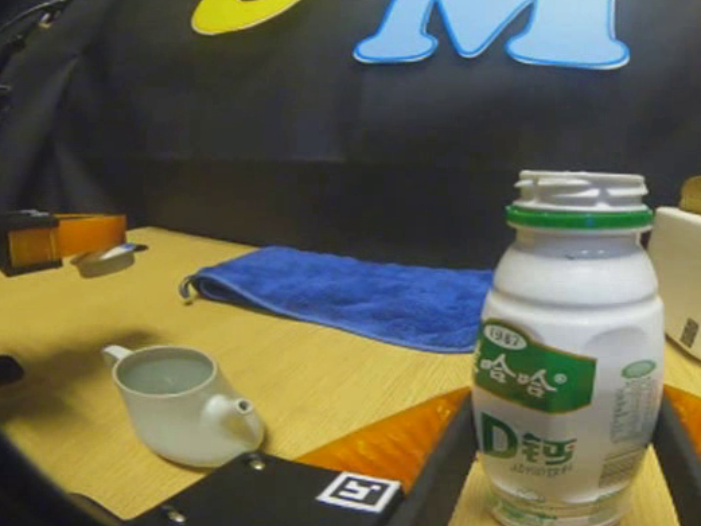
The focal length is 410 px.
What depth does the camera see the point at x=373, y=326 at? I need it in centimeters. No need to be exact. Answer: It's 36 cm away.
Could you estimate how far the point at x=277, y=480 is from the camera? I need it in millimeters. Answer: Roughly 82 mm.
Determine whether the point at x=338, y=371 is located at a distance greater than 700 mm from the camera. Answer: nope
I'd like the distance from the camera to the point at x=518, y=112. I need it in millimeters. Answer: Its depth is about 418 mm.
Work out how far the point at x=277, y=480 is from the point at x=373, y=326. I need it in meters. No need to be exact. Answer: It comes to 0.28 m.
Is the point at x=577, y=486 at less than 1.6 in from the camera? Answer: nope
